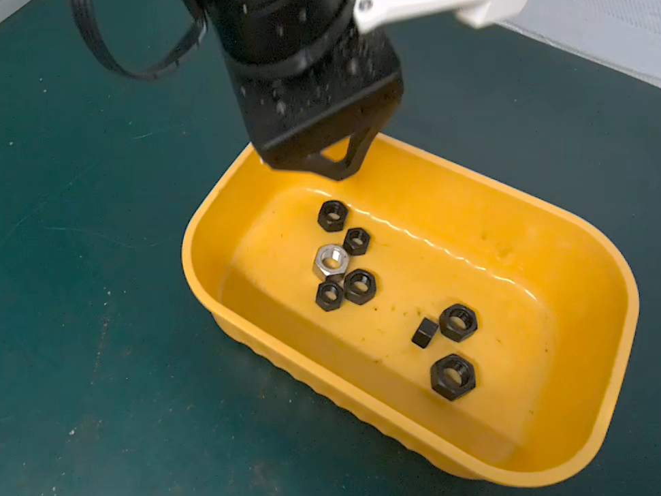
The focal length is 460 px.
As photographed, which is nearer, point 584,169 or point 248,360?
point 248,360

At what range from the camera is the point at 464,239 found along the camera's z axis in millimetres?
366

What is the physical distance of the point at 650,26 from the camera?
1.608ft

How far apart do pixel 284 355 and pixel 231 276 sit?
0.100m

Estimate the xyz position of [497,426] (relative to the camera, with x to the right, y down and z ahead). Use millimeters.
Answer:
(101, 107, 313)

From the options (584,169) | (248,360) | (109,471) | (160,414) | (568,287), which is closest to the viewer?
(109,471)

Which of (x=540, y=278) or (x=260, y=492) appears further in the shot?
(x=540, y=278)

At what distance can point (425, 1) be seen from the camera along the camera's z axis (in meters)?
0.212

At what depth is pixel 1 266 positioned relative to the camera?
32.1 centimetres

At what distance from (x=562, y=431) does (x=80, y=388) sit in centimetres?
29.4

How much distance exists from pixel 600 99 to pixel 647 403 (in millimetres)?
273

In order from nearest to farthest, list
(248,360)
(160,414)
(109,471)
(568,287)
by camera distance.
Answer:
(109,471)
(160,414)
(248,360)
(568,287)

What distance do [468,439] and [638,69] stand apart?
382 millimetres

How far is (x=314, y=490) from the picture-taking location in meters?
0.275

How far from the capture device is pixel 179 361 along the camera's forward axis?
304 millimetres

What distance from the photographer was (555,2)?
0.515m

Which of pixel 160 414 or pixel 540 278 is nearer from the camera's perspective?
pixel 160 414

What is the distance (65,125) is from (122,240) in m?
0.148

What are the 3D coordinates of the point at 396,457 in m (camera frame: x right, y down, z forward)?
(0.039, 0.124, 0.295)

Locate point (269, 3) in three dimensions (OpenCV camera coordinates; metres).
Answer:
(-0.025, -0.084, 0.179)

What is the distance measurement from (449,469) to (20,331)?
0.996 ft

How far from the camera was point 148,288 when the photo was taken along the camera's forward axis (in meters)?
0.330

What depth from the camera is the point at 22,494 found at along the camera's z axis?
0.240 m
